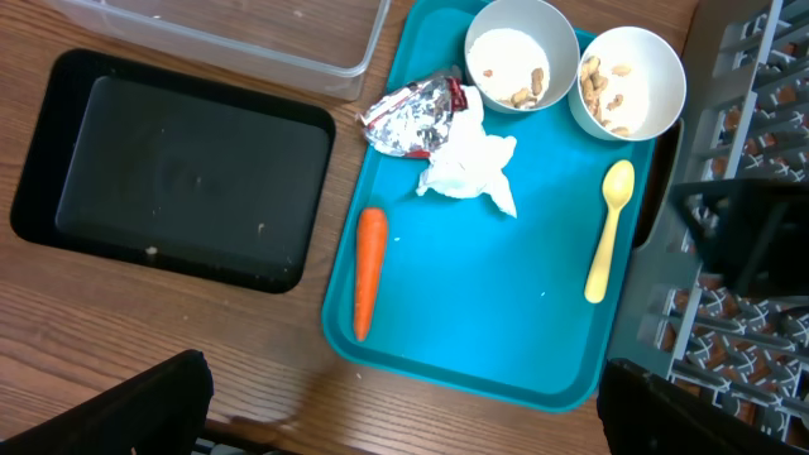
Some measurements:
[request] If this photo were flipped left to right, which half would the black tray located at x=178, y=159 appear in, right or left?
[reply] right
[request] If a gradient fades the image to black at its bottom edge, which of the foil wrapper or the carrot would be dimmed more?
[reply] the carrot
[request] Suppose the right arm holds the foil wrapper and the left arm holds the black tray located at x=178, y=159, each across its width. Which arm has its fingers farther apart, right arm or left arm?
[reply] left arm
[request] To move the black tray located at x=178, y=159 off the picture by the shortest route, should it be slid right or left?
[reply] left
